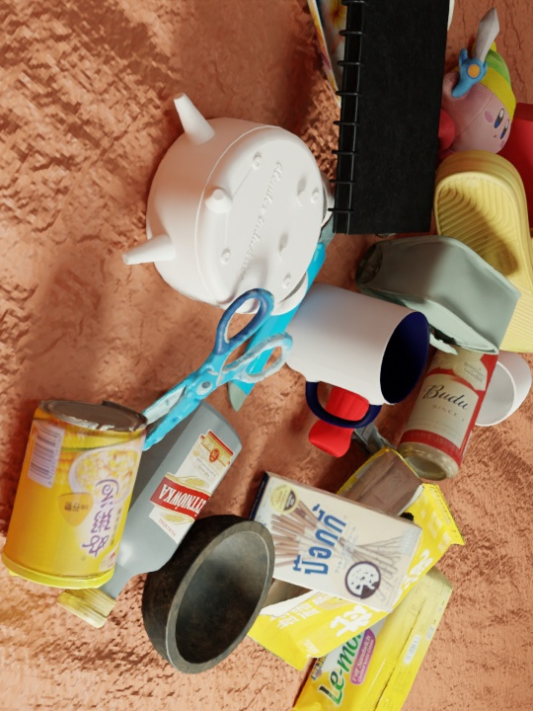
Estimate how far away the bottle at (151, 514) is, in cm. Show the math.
Endpoints: (219, 411), (82, 620)
Physical span ~ 17.3 cm
Apparent span = sqrt((219 - 82)**2 + (620 - 411)**2) = 250 px
Focal length ~ 910 px
Distance = focal length * physical span / apparent span = 910 * 17.3 / 250 = 63.0 cm
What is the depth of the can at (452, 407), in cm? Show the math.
Endpoints: (468, 351), (420, 478)
Physical span ~ 14.4 cm
Apparent span = sqrt((468 - 420)**2 + (478 - 351)**2) = 136 px
Distance = focal length * physical span / apparent span = 910 * 14.4 / 136 = 96.4 cm
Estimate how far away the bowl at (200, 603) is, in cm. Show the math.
Endpoints: (266, 528), (156, 650)
Physical span ~ 12.6 cm
Apparent span = sqrt((266 - 156)**2 + (650 - 528)**2) = 164 px
Distance = focal length * physical span / apparent span = 910 * 12.6 / 164 = 69.9 cm
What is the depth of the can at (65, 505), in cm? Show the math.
Endpoints: (95, 403), (53, 587)
Physical span ~ 11.4 cm
Apparent span = sqrt((95 - 53)**2 + (587 - 403)**2) = 189 px
Distance = focal length * physical span / apparent span = 910 * 11.4 / 189 = 54.9 cm
